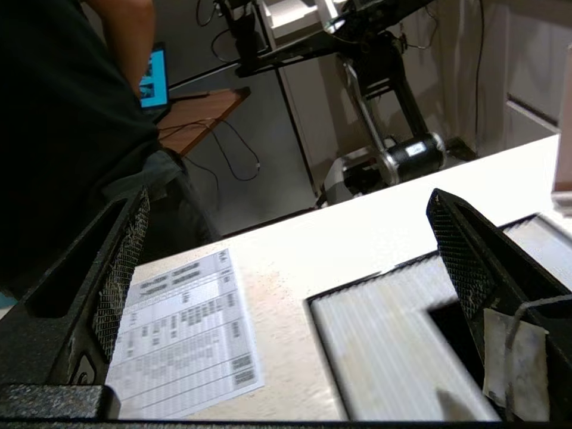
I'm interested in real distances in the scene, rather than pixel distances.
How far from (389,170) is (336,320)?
1.089 m

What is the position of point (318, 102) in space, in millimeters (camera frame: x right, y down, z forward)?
(138, -478, 1681)

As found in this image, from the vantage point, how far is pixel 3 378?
0.063 metres

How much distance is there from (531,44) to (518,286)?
50.98 inches

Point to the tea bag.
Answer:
[510,363]

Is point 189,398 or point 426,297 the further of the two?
point 189,398

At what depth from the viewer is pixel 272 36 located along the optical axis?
1495 millimetres

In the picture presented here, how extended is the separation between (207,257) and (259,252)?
0.243 feet

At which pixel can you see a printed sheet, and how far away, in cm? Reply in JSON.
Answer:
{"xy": [186, 339], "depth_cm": 40.8}

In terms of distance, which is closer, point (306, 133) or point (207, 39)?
point (207, 39)

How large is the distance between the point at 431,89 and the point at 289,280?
4.975ft

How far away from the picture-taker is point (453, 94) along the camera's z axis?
5.416 ft

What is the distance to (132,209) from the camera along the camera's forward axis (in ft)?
0.369

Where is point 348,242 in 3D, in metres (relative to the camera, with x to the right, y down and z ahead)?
(0.072, 0.032, 0.452)

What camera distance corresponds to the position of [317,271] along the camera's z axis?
0.430 meters

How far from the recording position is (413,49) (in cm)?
157.7

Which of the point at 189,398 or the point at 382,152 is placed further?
the point at 382,152

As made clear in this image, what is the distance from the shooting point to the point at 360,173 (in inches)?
61.99

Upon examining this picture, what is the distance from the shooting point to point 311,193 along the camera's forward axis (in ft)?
6.276
